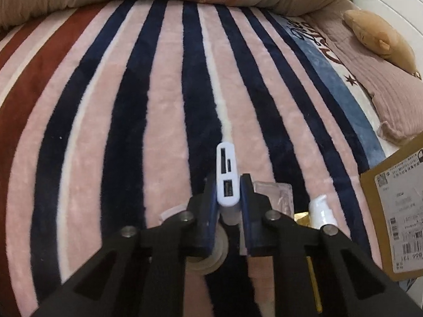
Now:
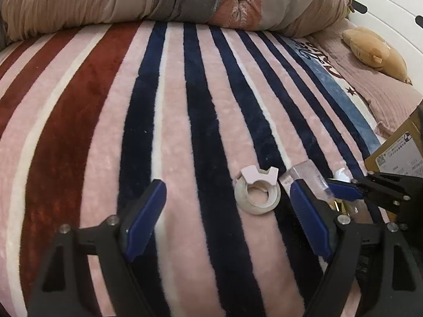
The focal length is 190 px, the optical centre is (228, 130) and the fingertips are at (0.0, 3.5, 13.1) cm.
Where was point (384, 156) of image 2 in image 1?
[387, 176]
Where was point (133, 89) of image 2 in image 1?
[67, 82]
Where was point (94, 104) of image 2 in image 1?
[28, 104]
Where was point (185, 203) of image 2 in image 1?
[86, 233]
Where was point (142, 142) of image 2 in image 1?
[56, 150]
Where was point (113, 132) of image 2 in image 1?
[34, 138]
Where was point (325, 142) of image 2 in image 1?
[305, 150]
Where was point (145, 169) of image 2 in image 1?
[55, 183]
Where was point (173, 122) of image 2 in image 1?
[92, 123]
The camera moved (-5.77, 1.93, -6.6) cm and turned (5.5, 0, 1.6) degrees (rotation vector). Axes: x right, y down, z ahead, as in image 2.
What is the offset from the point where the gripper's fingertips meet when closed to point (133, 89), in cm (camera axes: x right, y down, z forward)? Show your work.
Match in image 1: (67, 82)
Lens distortion: too large to triangulate
Estimated depth ≈ 21.6 cm
Right of the camera ≈ -12.1 cm
Down from the camera ≈ -5.2 cm
Offset = (right, down, depth) − fingertips = (-12.1, -5.2, 21.6) − (0.0, 3.5, 13.1) = (-12.1, -8.7, 8.5) cm
If I closed now, would that point be between the fingertips? no
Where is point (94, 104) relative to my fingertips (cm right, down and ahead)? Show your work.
Match in image 1: (28, 104)
Lens distortion: too large to triangulate
Estimated depth ≈ 18.1 cm
Right of the camera ≈ -15.9 cm
Down from the camera ≈ -3.1 cm
Offset = (right, down, depth) − fingertips = (-15.9, -3.1, 18.1) − (0.0, 3.5, 13.1) = (-15.9, -6.6, 5.0) cm
If I closed now, would that point be between the fingertips? no
